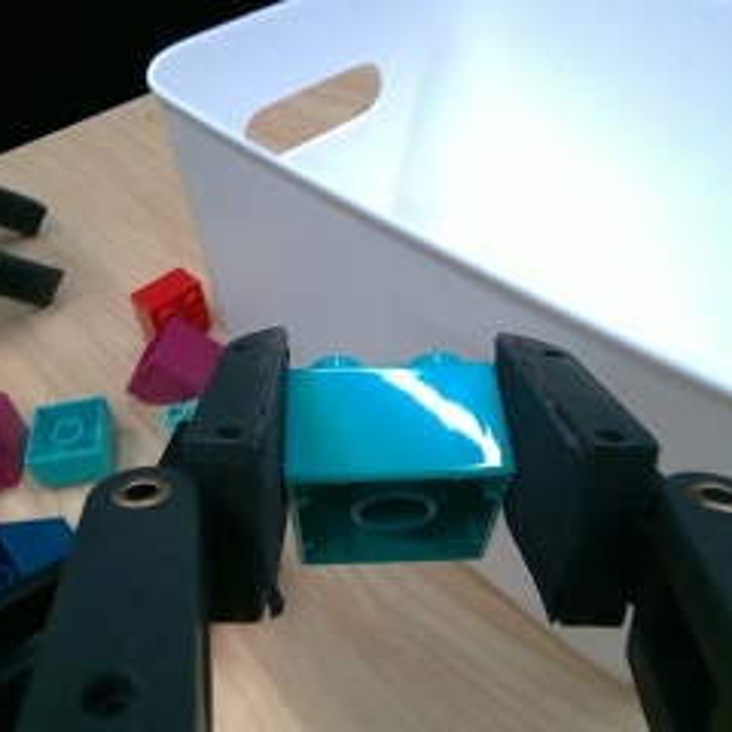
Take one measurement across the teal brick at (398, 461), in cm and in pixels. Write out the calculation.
Actual span ≈ 3.1 cm
Edge pixels: (396, 371), (402, 560)
Span in pixels = √((402 - 396)² + (560 - 371)²) = 189 px
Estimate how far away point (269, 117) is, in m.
0.53
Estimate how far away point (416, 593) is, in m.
0.24
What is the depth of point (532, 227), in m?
0.35
